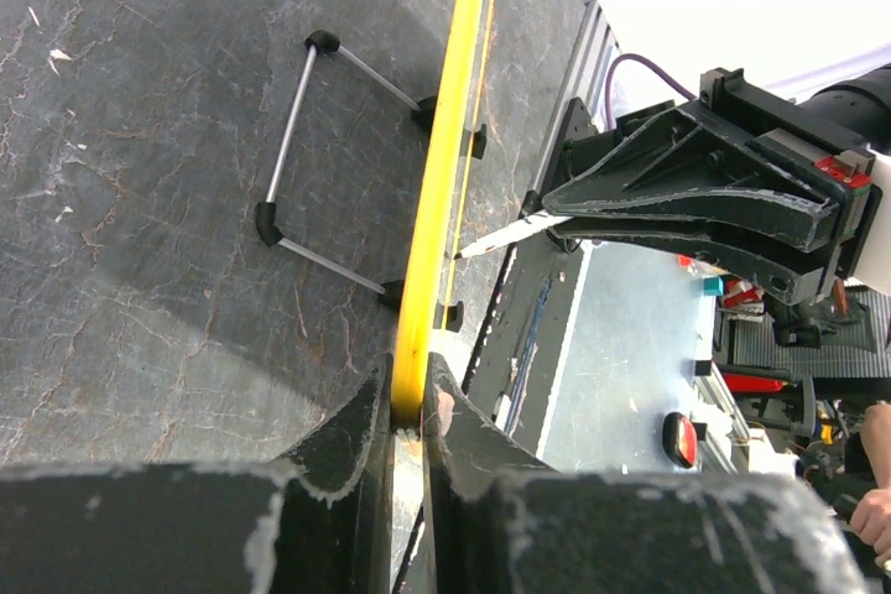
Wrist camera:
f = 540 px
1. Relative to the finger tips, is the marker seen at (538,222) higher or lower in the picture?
Higher.
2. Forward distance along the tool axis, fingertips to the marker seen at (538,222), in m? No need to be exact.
Around 0.13 metres.
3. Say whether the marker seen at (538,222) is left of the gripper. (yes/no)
No.
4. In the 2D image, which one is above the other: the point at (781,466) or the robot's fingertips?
The robot's fingertips.
